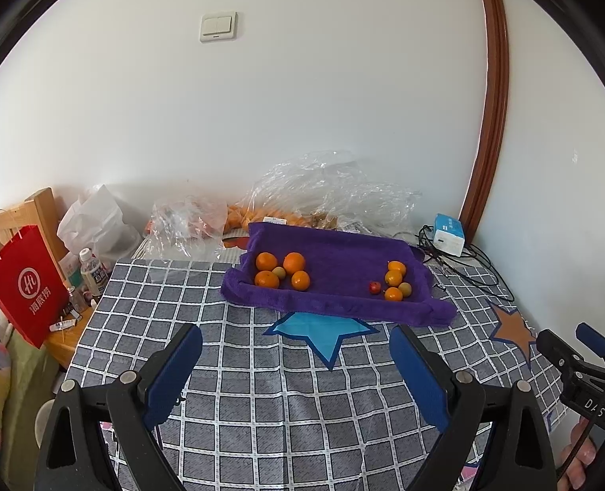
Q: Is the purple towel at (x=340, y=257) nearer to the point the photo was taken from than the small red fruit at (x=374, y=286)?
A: no
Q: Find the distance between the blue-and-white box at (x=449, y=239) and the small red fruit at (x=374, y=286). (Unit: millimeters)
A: around 316 millimeters
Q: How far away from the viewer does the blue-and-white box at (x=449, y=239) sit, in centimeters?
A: around 56.8 centimeters
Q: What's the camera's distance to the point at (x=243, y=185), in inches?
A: around 24.4 inches
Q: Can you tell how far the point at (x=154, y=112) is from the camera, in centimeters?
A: around 48.1 centimeters
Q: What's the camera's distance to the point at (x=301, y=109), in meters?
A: around 0.532 meters
